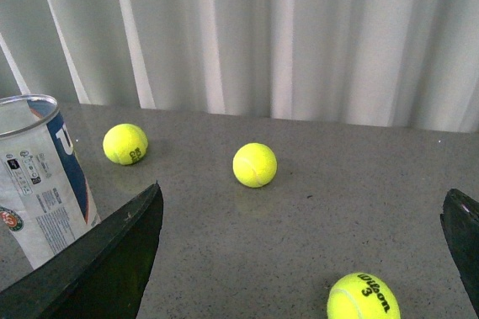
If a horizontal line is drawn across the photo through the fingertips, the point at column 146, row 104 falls above it.
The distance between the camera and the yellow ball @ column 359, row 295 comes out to 31.2 centimetres.
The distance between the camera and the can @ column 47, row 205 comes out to 30.9 centimetres.
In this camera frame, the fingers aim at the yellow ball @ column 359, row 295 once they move down.
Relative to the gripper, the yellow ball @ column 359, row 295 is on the right.
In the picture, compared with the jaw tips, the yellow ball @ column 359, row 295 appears lower.
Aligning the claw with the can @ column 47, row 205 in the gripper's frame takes 21.6 centimetres to the left and 15.4 centimetres down.
